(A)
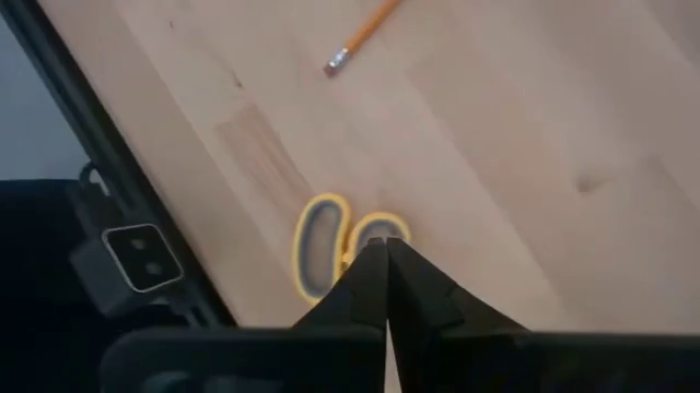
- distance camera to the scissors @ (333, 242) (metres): 0.232
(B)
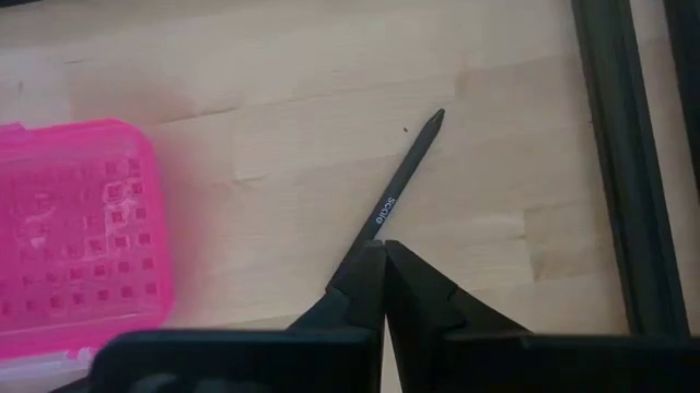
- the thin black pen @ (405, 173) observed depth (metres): 0.229
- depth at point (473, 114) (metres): 0.227
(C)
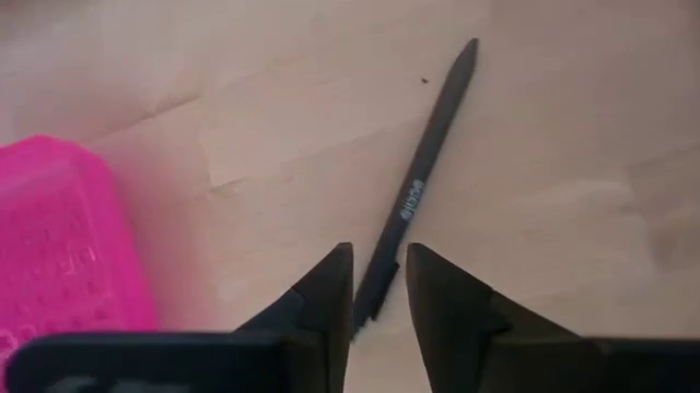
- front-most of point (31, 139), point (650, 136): point (650, 136)
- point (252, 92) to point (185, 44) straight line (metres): 0.046
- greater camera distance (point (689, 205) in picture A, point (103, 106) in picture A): point (103, 106) in picture A
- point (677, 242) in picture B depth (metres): 0.216
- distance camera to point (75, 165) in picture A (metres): 0.250
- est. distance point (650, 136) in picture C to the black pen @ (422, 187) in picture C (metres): 0.093
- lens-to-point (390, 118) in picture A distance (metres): 0.229
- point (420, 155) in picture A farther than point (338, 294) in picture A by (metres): 0.158
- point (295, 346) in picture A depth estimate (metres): 0.033
